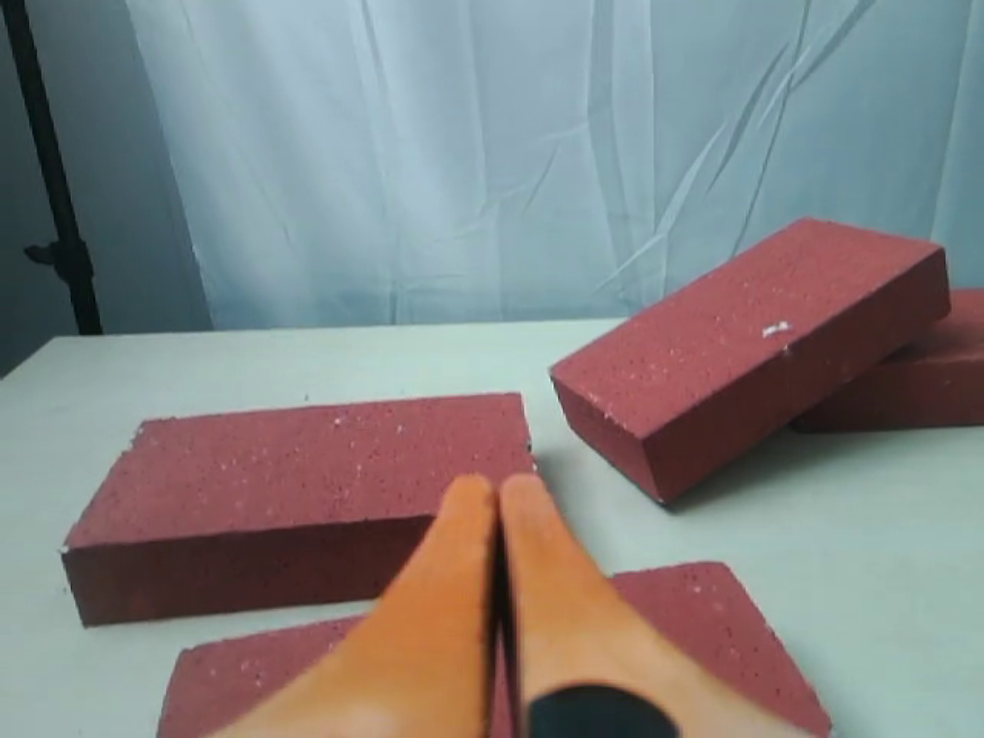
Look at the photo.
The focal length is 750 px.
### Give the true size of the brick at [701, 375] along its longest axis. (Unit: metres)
0.248 m

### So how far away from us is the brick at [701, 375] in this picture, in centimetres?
45.5 cm

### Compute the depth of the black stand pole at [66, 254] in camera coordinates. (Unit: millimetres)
765 mm

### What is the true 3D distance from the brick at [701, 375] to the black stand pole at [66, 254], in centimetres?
64.0 cm

